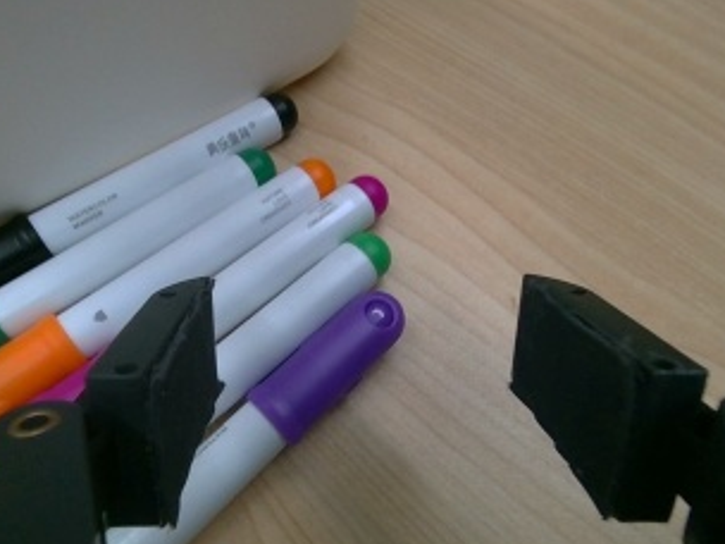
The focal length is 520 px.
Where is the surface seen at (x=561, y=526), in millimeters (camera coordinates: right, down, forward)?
(50, 64, 134)

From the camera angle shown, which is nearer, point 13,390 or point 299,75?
point 13,390

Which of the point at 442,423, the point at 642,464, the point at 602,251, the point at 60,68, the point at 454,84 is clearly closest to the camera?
the point at 642,464

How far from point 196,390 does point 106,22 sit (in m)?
0.087

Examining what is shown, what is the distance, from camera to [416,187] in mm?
176

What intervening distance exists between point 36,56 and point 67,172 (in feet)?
0.123

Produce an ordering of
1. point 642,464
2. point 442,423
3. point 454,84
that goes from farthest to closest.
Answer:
1. point 454,84
2. point 442,423
3. point 642,464

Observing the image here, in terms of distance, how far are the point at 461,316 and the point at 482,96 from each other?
0.091m

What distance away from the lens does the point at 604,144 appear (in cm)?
19.5

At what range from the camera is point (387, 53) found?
20.4 centimetres

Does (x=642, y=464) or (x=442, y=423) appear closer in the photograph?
(x=642, y=464)

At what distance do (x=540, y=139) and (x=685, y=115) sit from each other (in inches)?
2.42

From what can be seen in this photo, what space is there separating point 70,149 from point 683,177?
200 millimetres

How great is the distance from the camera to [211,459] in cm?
11.6

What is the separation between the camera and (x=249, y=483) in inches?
5.05

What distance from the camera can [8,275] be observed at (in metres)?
0.132

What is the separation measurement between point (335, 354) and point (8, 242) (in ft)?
0.306

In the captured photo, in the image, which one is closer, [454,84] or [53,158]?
[53,158]

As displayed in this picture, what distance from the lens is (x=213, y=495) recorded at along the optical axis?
0.115 m

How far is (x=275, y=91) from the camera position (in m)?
0.173

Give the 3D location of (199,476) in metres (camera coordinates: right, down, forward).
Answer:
(-0.037, 0.046, 0.115)

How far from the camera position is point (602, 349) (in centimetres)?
7.6

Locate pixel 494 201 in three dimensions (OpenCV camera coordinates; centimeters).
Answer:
(4.4, -2.3, 17.7)
